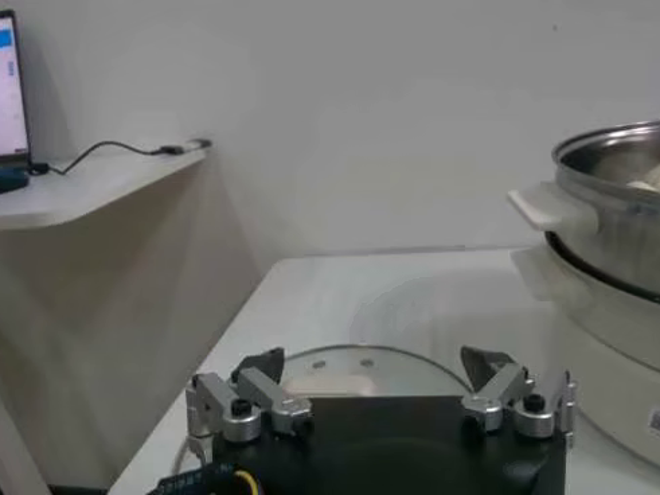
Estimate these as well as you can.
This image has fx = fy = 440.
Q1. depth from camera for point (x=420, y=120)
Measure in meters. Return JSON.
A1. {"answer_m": 0.673}

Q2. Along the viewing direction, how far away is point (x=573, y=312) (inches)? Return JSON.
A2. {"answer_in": 13.6}

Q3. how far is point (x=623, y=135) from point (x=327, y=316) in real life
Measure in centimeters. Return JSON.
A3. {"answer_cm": 40.2}

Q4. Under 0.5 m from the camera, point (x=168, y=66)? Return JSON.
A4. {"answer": false}

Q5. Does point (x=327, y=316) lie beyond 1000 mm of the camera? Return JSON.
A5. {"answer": false}

